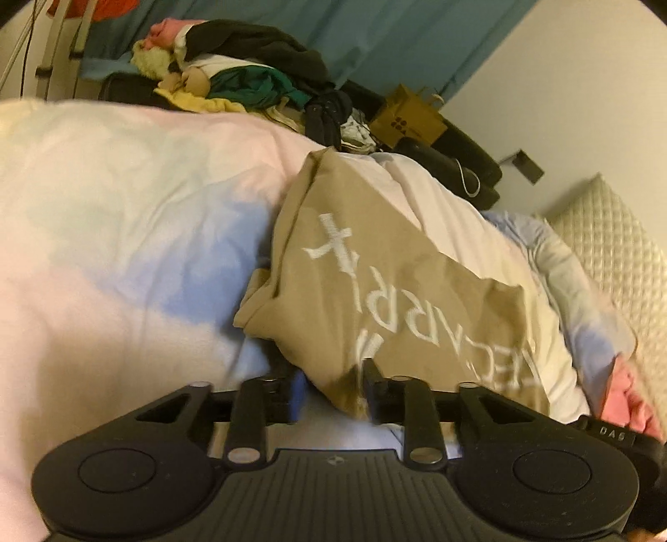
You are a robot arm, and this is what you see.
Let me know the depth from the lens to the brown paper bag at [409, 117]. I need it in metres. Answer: Somewhere near 1.212 metres.
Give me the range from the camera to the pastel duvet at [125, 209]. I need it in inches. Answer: 6.5 inches.
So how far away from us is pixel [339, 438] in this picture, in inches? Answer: That's 6.6 inches.
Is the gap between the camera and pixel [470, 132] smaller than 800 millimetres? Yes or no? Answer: No
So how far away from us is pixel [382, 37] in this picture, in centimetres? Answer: Approximately 96.5 centimetres.
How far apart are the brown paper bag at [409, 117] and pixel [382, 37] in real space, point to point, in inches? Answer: That's roughly 15.5 inches.
